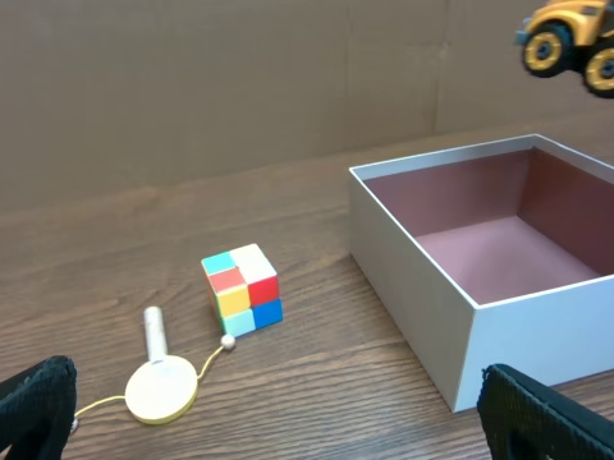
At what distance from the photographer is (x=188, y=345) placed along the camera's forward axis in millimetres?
328

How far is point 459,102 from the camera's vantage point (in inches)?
25.86

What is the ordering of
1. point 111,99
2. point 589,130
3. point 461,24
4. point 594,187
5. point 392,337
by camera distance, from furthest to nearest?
point 589,130
point 461,24
point 111,99
point 594,187
point 392,337

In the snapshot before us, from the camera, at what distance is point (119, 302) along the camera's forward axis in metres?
0.377

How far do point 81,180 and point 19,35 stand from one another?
0.188m

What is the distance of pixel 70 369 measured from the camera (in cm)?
9.1

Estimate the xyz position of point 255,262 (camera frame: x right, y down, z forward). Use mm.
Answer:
(-42, 26, 334)

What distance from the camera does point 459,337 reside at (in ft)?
0.784

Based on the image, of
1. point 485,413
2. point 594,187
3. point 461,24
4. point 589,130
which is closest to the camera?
point 485,413

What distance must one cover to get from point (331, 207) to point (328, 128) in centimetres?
16.8

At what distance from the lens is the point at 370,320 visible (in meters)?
0.343

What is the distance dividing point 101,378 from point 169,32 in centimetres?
40.3

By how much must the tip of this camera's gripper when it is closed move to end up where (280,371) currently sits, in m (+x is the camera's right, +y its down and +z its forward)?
(-0.012, 0.069, 0.208)

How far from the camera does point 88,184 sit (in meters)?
0.561

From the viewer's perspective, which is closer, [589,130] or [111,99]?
[111,99]

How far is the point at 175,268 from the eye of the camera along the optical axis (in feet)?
1.368

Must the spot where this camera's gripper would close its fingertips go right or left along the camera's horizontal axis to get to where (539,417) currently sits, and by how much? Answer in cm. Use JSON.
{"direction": "right", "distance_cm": 4.9}

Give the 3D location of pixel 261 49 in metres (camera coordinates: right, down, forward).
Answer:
(-0.059, -0.234, 0.535)

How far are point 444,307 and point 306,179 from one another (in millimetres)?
353

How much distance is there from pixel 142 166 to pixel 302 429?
438mm

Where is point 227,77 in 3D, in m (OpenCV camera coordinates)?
(-0.106, -0.201, 0.541)

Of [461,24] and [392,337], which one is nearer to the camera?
[392,337]

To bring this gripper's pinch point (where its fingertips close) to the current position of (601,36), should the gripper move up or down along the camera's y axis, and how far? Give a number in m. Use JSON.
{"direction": "up", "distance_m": 0.148}

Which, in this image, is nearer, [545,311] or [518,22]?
[545,311]

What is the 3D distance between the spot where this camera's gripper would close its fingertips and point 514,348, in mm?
201

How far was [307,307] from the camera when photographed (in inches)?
14.16

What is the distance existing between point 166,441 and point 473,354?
0.644 ft
